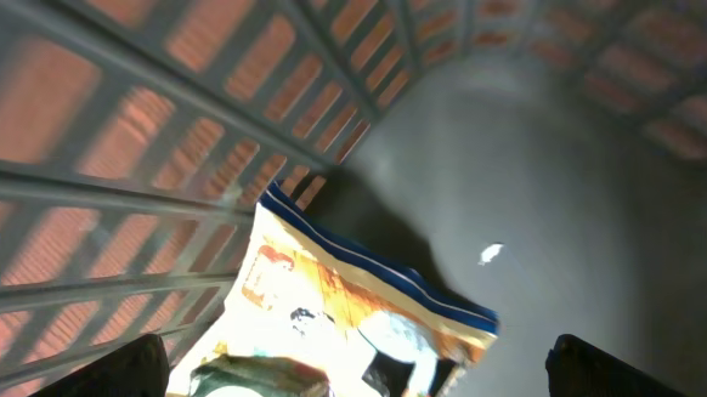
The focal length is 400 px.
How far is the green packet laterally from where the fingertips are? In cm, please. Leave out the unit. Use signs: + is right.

-4.1

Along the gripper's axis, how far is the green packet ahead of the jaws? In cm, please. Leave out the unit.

4.9

